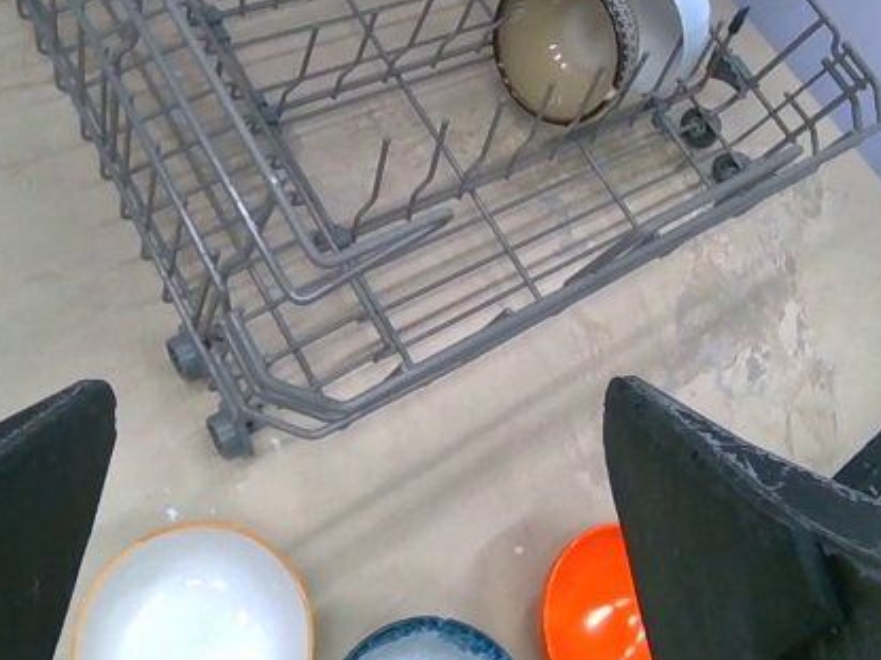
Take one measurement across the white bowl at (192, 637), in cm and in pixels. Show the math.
Actual span ≈ 11.4 cm
Edges: (73, 641), (313, 641)
Span in the image = 313 - 73 = 240 px
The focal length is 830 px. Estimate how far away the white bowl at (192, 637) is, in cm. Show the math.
Distance from the camera = focal length * actual span / span in the image = 830 * 11.4 / 240 = 39.4 cm
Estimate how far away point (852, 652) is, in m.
0.069
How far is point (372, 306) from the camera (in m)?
0.548
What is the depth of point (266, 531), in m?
0.473
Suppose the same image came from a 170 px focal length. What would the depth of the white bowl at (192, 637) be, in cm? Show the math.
Distance from the camera = focal length * actual span / span in the image = 170 * 11.4 / 240 = 8.1 cm
